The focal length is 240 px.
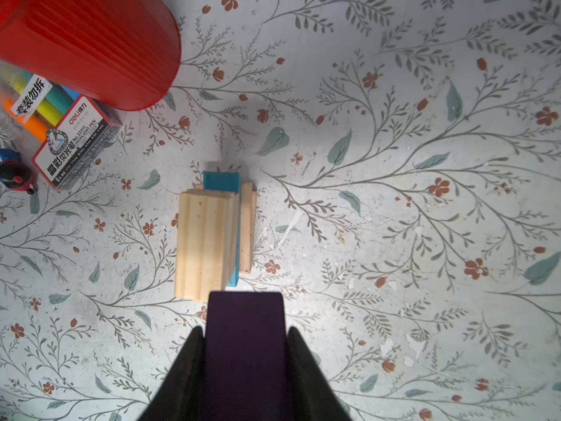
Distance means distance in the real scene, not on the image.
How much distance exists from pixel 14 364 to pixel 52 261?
151mm

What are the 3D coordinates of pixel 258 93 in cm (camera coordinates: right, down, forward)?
(-2.2, -10.3, 21.8)

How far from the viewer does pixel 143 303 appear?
0.25 meters

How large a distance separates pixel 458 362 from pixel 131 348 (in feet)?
1.10

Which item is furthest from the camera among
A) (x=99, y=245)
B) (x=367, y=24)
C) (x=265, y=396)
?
(x=99, y=245)

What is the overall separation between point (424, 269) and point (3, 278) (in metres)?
0.47

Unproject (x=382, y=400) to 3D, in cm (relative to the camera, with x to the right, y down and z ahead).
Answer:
(9.9, 17.7, 25.7)

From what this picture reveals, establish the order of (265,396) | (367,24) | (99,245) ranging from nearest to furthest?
(265,396) → (367,24) → (99,245)

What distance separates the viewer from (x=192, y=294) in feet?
0.45

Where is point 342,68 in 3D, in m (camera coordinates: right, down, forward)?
(0.053, -0.117, 0.216)

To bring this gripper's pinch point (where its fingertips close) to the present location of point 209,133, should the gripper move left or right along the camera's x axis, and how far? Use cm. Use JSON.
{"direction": "left", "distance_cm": 5.5}

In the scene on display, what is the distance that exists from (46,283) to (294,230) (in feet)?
0.97

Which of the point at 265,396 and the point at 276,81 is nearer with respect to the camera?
the point at 265,396

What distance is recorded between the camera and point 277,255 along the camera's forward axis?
23.8 centimetres

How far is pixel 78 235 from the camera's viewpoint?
0.24 m

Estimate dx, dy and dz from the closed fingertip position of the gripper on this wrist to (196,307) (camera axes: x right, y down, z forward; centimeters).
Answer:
(-7.6, 4.9, 15.2)

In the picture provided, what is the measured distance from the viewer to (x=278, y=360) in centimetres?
8.0

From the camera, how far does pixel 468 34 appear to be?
0.700 feet

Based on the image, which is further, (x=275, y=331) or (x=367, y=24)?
(x=367, y=24)

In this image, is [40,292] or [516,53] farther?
[40,292]

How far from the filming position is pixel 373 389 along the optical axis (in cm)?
25.5

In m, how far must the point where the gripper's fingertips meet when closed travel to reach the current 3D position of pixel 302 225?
0.15

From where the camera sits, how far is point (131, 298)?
0.804ft

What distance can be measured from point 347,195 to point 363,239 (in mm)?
42

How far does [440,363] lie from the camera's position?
251 mm

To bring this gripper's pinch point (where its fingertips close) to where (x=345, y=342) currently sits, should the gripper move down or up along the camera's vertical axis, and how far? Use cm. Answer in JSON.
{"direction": "down", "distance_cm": 7.4}

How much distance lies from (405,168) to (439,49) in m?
0.09
